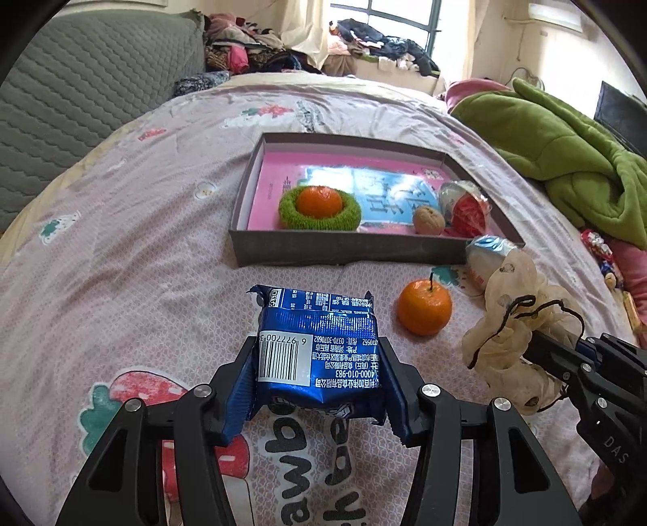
What depth would a depth sensor at the camera report for the walnut at pixel (428, 219) (cm)? 21.5cm
Of the grey tray at pixel (344, 249) and the loose tangerine at pixel (424, 308), is the latter farther from the camera? no
Which one is closer up, point (439, 105) or the bedsheet at pixel (121, 251)? the bedsheet at pixel (121, 251)
